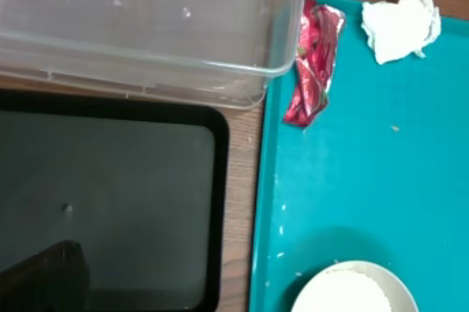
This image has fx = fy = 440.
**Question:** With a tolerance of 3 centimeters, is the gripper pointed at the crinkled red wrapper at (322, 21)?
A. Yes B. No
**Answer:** B

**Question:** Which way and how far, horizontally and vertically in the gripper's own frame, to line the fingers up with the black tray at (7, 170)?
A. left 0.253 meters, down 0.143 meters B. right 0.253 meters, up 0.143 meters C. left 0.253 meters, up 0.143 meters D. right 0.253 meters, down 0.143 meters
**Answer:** A

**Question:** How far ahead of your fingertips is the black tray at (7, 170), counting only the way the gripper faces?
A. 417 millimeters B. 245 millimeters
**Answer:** B

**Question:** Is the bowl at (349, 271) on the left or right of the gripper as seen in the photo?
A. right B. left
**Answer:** A

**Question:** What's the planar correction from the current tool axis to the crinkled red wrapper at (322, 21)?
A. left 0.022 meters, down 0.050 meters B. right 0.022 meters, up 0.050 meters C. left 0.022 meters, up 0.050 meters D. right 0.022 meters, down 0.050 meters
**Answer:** D

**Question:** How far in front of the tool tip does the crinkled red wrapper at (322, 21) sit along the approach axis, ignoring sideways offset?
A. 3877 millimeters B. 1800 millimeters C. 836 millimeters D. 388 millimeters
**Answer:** D

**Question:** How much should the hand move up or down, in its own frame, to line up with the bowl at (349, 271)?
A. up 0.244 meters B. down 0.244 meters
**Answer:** B

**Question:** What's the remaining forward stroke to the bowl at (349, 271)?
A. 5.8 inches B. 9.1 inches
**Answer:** B

